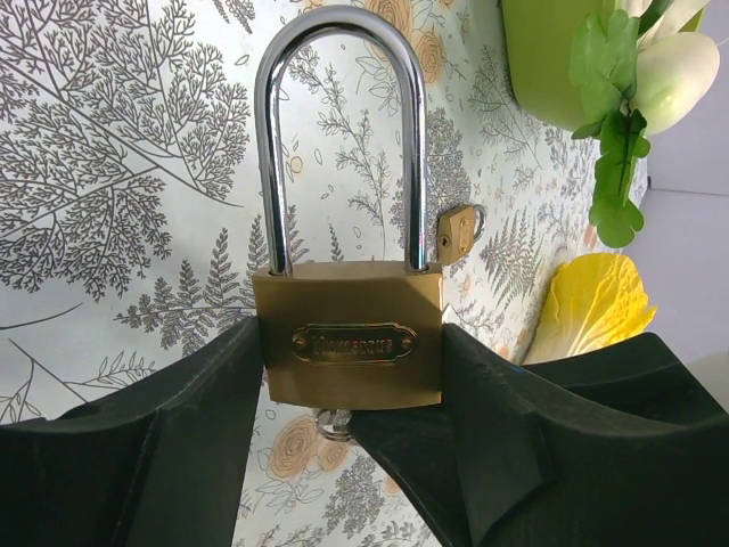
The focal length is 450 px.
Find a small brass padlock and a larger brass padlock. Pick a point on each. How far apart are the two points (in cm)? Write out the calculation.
Small brass padlock: pixel (459, 233), depth ≈ 31.3 cm
Larger brass padlock: pixel (350, 329), depth ≈ 13.2 cm
Difference across the image ≈ 8.8 cm
Depth difference = 31.3 - 13.2 = 18.1 cm
Straight-line distance = sqrt(difference across the image^2 + depth difference^2) = sqrt(8.8^2 + 18.1^2) = 20.1 cm
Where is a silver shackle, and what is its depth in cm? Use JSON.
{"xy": [335, 19], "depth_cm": 11.1}
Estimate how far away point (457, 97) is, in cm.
28.9
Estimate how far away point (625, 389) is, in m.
0.164
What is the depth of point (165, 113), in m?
0.157
